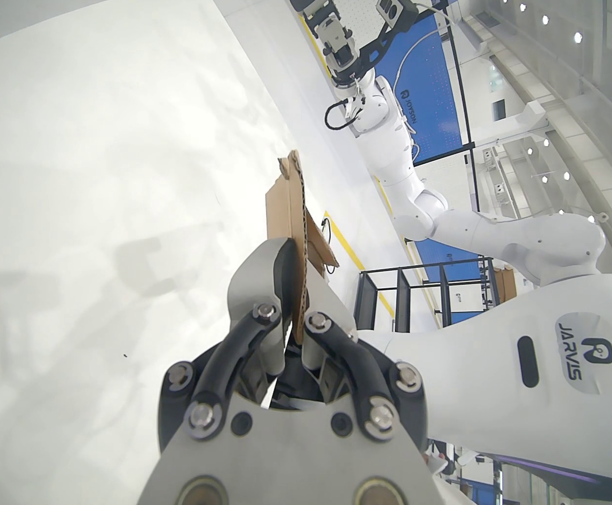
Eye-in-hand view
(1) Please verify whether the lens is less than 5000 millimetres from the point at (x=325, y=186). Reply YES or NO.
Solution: YES
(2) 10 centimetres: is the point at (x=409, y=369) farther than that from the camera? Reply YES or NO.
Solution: NO
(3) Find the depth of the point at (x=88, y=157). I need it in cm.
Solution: 24.8 centimetres
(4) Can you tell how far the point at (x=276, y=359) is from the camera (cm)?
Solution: 9.5 centimetres
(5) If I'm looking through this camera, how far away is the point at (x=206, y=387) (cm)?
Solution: 6.3 centimetres
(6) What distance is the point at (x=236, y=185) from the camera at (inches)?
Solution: 17.5 inches
